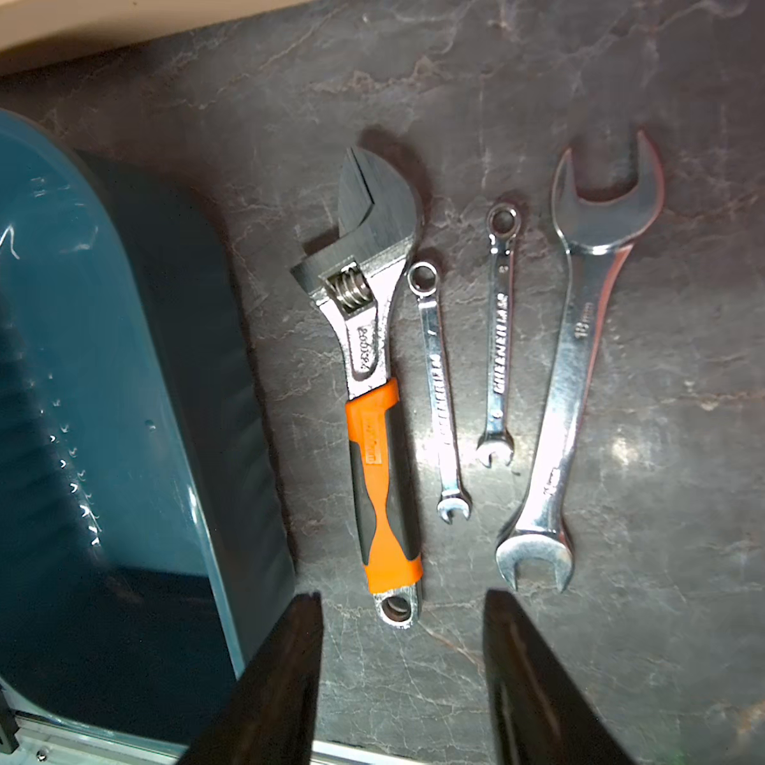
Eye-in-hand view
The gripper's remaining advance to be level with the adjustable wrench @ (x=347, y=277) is 10.4 centimeters.
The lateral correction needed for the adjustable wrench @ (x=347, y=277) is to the left.
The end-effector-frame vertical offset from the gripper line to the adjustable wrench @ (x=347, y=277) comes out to 4.5 centimeters up.
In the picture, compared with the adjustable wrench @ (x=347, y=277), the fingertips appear lower.
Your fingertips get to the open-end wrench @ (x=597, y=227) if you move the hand 6.8 centimeters to the right, 6.5 centimeters up and 9.3 centimeters forward.
